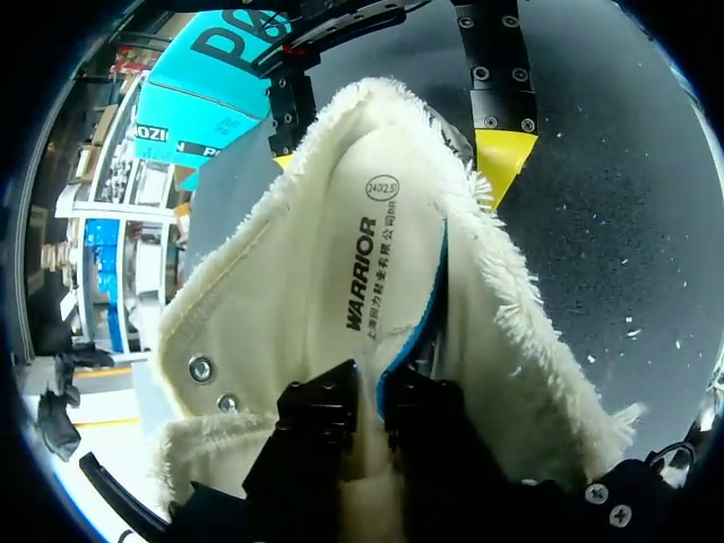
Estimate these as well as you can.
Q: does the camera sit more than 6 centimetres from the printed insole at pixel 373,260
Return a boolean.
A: True
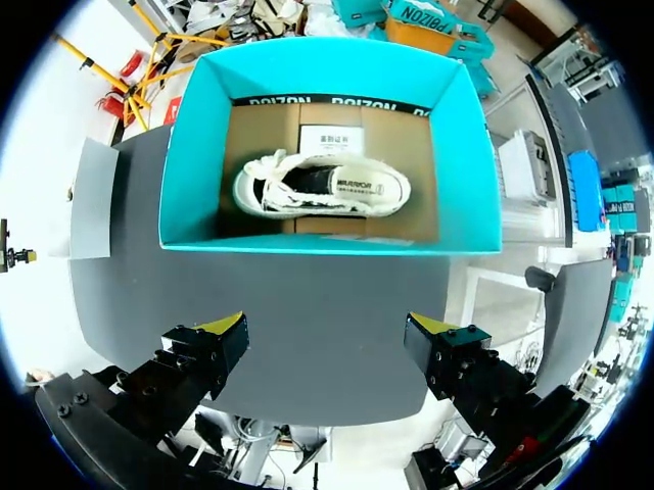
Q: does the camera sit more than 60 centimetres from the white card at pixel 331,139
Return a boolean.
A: False
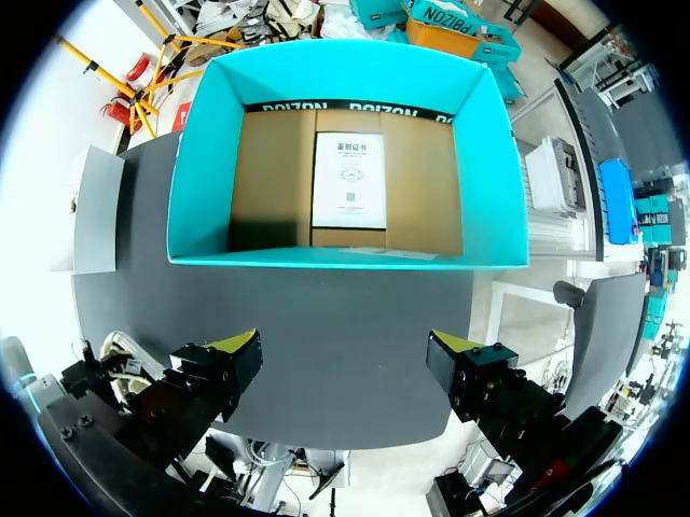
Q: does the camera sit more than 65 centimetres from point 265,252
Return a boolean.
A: False
